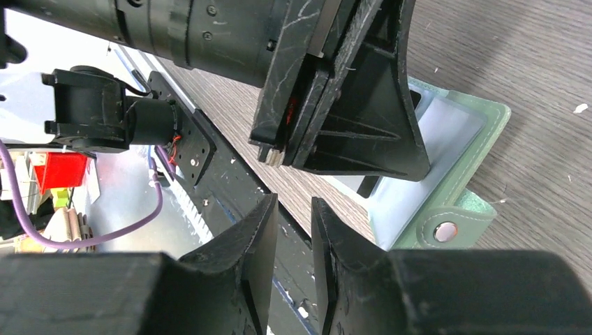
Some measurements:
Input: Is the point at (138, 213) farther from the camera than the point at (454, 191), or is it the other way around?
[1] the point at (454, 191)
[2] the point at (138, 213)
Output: 2
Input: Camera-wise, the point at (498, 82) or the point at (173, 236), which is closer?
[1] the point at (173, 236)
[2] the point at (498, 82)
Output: 2
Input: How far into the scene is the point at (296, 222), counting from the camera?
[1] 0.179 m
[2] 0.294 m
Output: 2
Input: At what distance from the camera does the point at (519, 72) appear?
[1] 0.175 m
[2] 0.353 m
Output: 1
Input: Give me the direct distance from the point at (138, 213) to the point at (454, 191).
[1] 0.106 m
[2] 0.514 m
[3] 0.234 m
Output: 2
